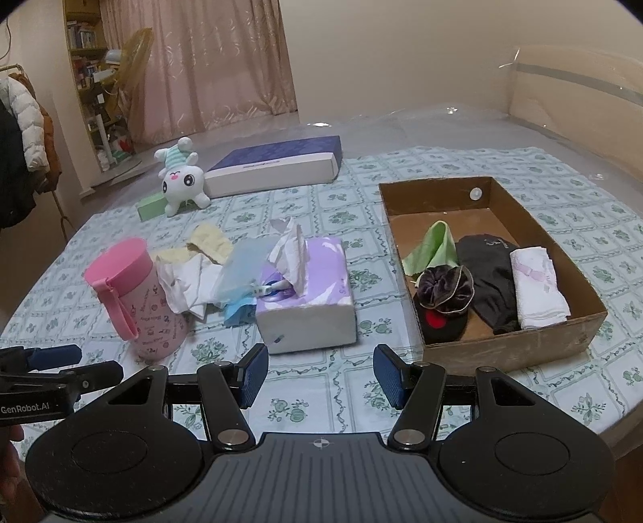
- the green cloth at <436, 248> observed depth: 36.9 cm
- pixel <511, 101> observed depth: 128.1 cm
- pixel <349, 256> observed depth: 45.2 cm
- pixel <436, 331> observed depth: 30.5 cm
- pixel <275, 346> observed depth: 31.6 cm
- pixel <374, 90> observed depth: 129.5 cm
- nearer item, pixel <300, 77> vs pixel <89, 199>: pixel <300, 77>
